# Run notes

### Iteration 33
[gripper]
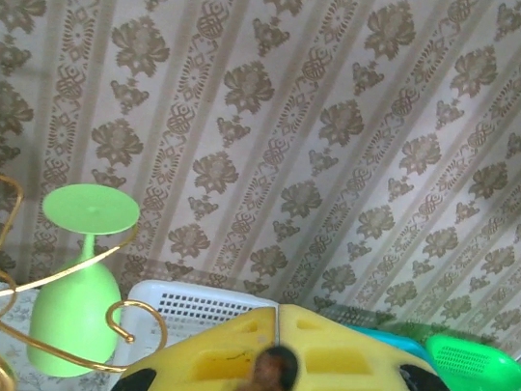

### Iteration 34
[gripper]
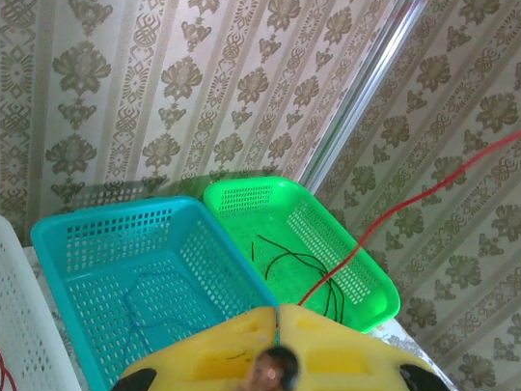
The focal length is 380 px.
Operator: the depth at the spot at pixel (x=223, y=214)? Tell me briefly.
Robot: Close to 77.7cm.
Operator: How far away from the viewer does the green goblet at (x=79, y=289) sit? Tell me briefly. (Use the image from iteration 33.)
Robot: Close to 33.6cm.
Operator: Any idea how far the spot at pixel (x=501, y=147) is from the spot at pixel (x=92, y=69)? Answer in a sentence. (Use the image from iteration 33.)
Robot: It's about 59.9cm.
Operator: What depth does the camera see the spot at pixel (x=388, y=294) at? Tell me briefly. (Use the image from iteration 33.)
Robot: About 72.7cm.
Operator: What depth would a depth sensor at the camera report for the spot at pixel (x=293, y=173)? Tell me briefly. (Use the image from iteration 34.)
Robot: Looks like 92.9cm.
